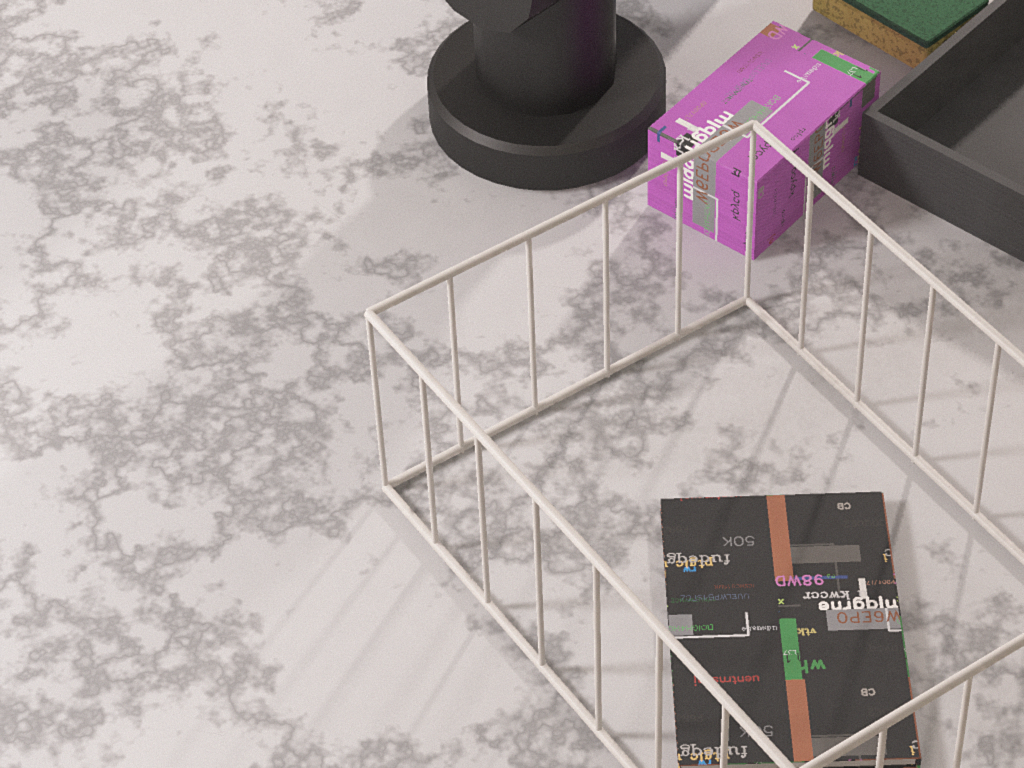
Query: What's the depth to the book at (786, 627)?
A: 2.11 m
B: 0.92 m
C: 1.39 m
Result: C: 1.39 m
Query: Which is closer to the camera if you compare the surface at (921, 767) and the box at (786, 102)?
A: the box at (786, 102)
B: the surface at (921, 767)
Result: B: the surface at (921, 767)
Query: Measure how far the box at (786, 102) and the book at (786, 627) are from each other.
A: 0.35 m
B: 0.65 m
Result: A: 0.35 m
